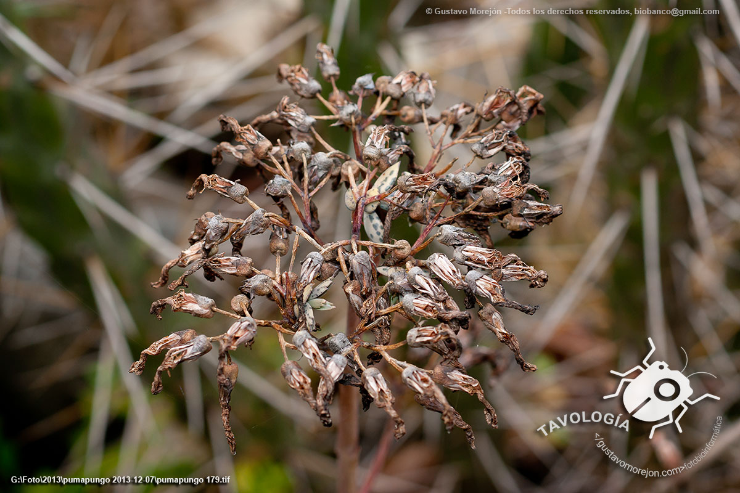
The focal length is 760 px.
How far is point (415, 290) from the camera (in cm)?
20.6
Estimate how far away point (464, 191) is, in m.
0.218
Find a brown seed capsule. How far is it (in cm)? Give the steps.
Location: (382, 397)
Opposite edges: (367, 369), (403, 434)
Span in the image = √((403 − 367)² + (434 − 369)²) = 74 px
Real span ≈ 2.0 cm
Depth = focal length × real span / span in the image = 760 × 2.0 / 74 = 20.5 cm
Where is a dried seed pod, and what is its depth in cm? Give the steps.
Location: (225, 397)
Opposite edges: (224, 358), (232, 455)
Span in the image = √((232 − 224)² + (455 − 358)²) = 97 px
Real span ≈ 2.7 cm
Depth = focal length × real span / span in the image = 760 × 2.7 / 97 = 21.2 cm
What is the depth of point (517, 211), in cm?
22.0
